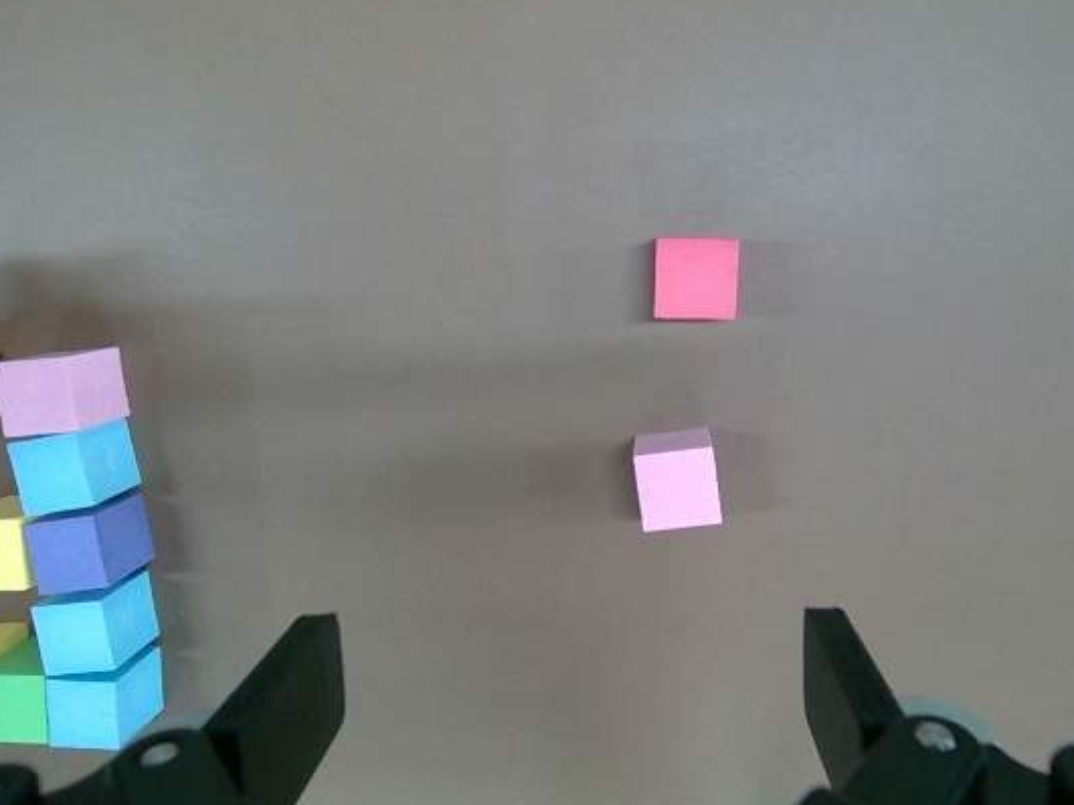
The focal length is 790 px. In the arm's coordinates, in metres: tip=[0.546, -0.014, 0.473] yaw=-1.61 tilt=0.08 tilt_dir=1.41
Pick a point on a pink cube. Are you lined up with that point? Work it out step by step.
Pink cube: at (676, 478)
Where the gripper would land: (655, 350)
Offset right in the image ≈ 0.018 m
Offset up in the image ≈ -0.089 m
Image right, in the arm's axes = (cos(yaw), sin(yaw)) = (cos(-1.61), sin(-1.61)) = (-0.039, -0.999)
Image up, in the arm's axes = (-sin(yaw), cos(yaw)) = (0.999, -0.039)
Move = offset right × image right + offset up × image up = 0.018 × (-0.039, -0.999) + (-0.089) × (0.999, -0.039) = (-0.090, -0.015) m
New position = tip + move = (0.546, -0.014) + (-0.090, -0.015) = (0.456, -0.029) m
Distance to move = √((-0.090)² + (-0.015)²) = 0.091 m
Lined up (within 0.02 m)? 0.091 ≥ 0.02, so no
